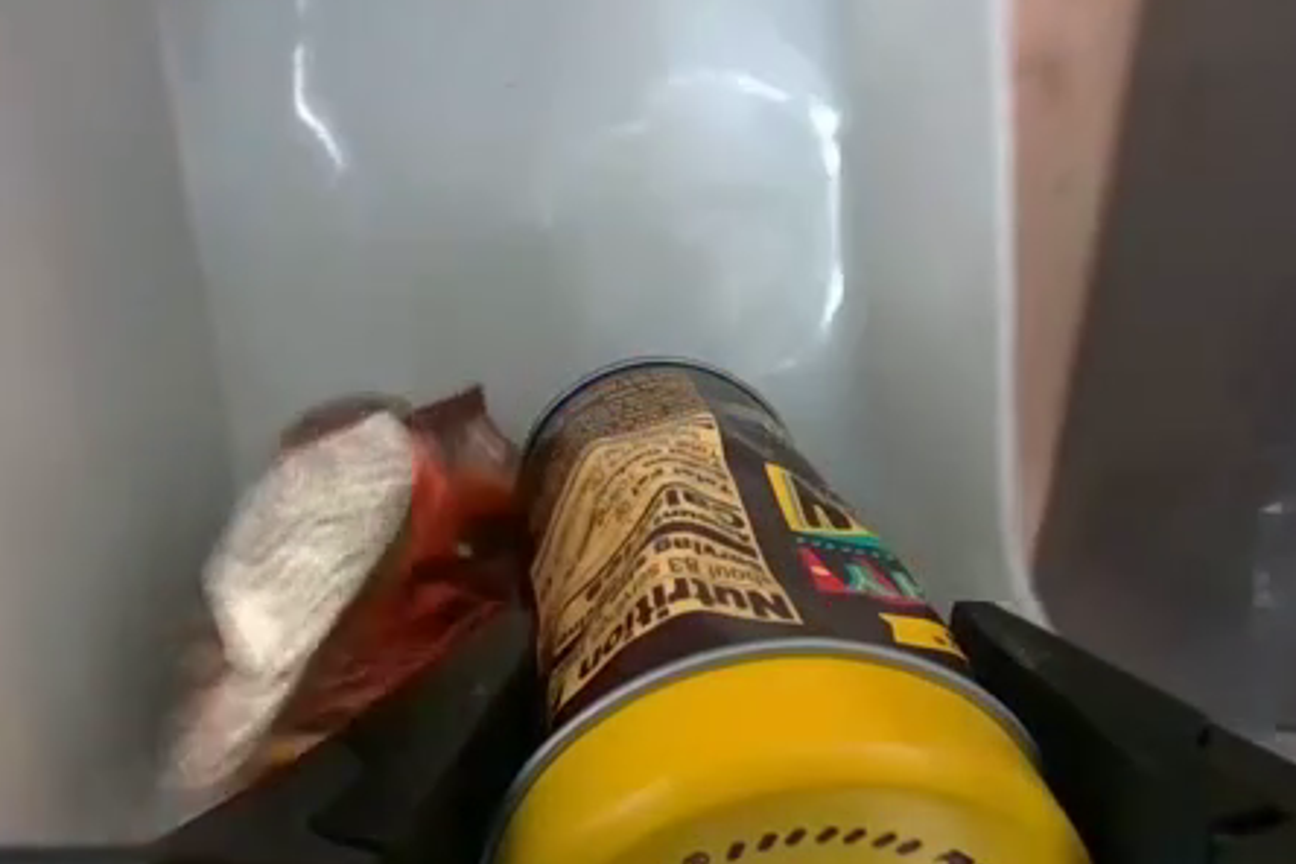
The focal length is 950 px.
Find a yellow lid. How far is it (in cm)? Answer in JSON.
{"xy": [792, 836], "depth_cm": 6.1}
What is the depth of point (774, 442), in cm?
11.6
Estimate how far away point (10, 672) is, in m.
0.10
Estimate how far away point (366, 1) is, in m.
0.17
